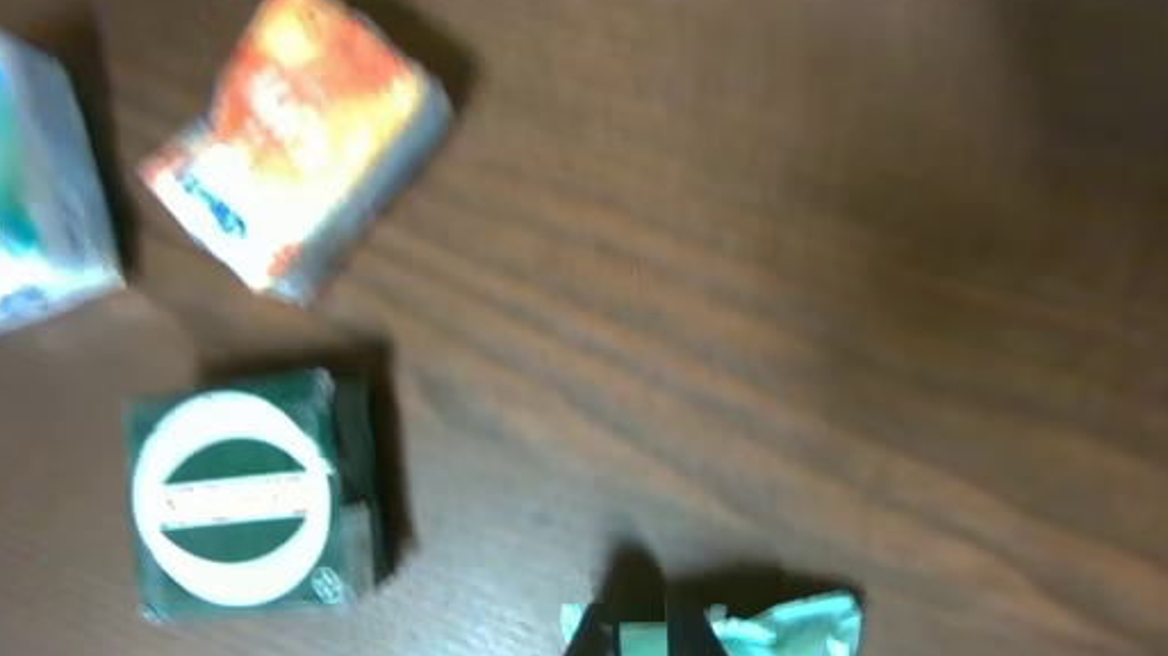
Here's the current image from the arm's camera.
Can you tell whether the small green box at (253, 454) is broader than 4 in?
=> no
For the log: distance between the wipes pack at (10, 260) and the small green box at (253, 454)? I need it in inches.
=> Estimated: 3.5 in.
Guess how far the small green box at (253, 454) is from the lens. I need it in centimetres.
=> 19.8 cm.
